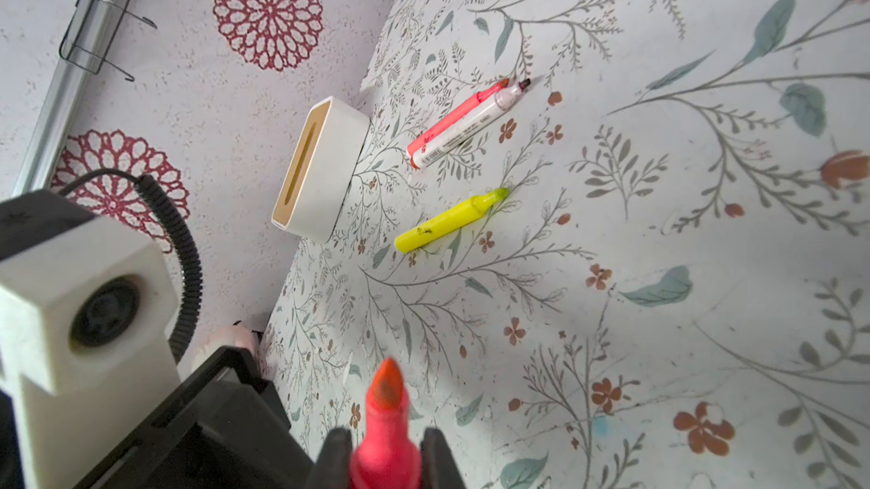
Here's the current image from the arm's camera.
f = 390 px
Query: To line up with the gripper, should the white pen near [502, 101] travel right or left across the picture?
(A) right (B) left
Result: B
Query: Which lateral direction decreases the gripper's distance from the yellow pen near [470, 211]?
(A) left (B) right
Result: B
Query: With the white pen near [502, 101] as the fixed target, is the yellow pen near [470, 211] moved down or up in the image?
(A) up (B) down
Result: A
